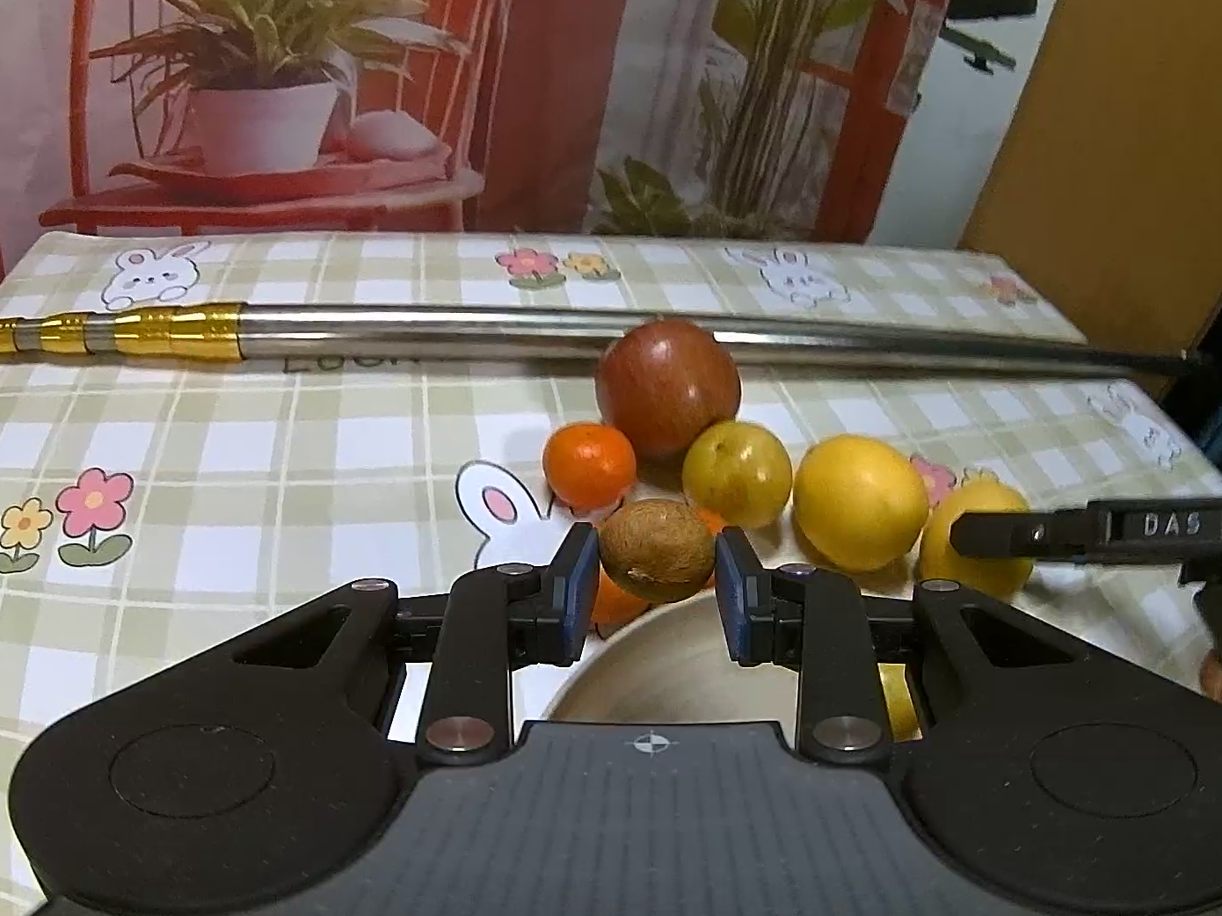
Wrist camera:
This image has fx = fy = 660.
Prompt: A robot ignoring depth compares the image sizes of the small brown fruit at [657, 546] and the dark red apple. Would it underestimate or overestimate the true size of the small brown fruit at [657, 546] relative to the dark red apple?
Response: overestimate

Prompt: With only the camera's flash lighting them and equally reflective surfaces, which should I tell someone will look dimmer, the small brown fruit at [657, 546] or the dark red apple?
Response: the dark red apple

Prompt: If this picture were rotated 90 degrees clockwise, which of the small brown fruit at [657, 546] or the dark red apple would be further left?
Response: the small brown fruit

